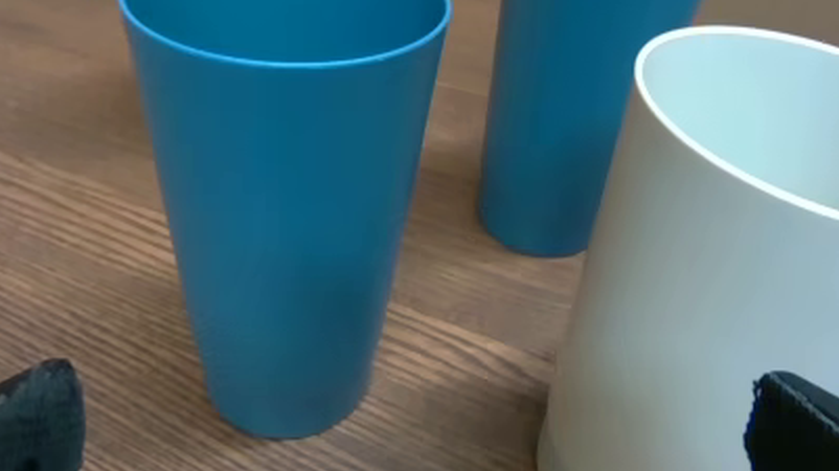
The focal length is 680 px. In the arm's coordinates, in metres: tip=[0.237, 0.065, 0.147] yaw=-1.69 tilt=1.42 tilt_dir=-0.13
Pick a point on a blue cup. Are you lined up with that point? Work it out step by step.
Blue cup: pixel (287, 24)
Where the gripper would land if lowered vertically: below the image
Gap right in the image ≈ -0.045 m
Gap up in the image ≈ 0.160 m
Image right, in the arm's axes = (cos(yaw), sin(yaw)) = (cos(-1.69), sin(-1.69)) = (-0.119, -0.993)
Image up, in the arm's axes = (-sin(yaw), cos(yaw)) = (0.993, -0.119)
Move = gap right × image right + gap up × image up = -0.045 × (-0.119, -0.993) + 0.160 × (0.993, -0.119) = (0.164, 0.026) m
Target = tip + move = (0.237, 0.065) + (0.164, 0.026) = (0.401, 0.091) m
Distance to move = √(0.164² + 0.026²) = 0.166 m
Lined up (within 0.02 m)? 0.166 ≥ 0.02, so no
